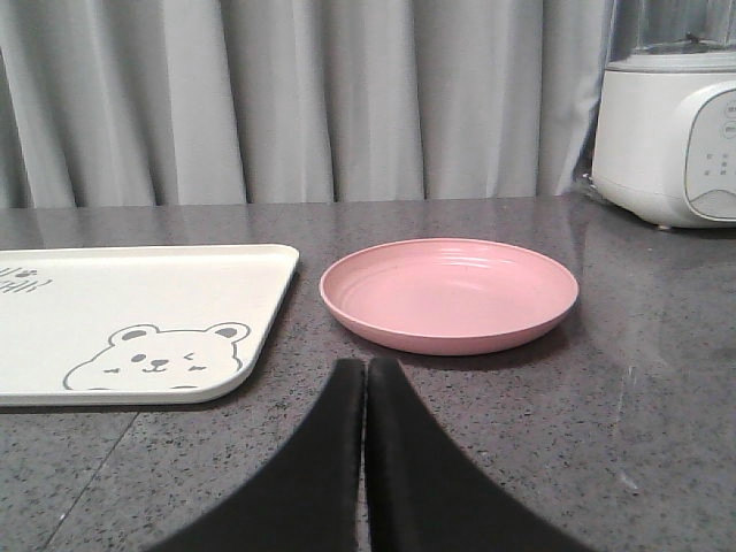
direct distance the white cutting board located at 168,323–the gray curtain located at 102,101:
46.9 cm.
